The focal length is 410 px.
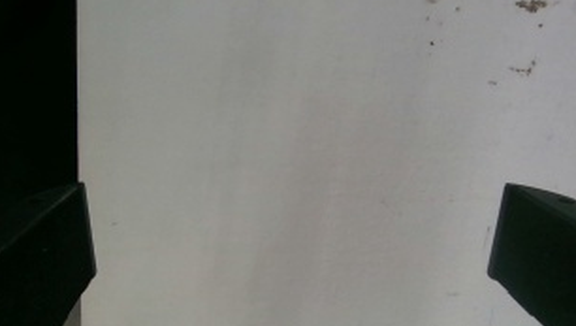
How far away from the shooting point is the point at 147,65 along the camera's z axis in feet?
0.681

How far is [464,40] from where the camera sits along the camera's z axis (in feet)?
0.745

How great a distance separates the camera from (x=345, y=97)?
0.734 ft

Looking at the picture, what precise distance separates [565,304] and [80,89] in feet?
0.698

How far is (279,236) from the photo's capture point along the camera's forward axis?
23.2 centimetres

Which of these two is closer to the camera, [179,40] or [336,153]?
[179,40]

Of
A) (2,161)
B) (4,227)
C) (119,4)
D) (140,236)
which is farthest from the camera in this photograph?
(2,161)

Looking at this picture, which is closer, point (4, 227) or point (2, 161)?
point (4, 227)

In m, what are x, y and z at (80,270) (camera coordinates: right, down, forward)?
(-0.045, 0.023, 0.084)

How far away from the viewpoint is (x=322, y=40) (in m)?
0.217

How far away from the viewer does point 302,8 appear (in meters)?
0.213

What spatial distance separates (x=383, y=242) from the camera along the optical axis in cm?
24.0

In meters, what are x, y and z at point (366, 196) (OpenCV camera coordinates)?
(0.043, 0.019, 0.234)

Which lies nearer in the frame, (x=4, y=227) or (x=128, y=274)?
(x=4, y=227)

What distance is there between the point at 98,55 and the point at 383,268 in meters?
0.196

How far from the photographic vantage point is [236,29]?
21.1cm

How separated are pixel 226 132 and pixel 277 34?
5.7cm

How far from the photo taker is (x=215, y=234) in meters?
0.227

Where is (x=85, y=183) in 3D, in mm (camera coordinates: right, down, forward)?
(-110, 11, 213)

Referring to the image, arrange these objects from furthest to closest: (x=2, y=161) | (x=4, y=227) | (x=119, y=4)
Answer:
(x=2, y=161) > (x=119, y=4) > (x=4, y=227)

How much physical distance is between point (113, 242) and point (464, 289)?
207 mm

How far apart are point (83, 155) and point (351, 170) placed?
14.6 cm

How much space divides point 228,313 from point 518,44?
219 millimetres
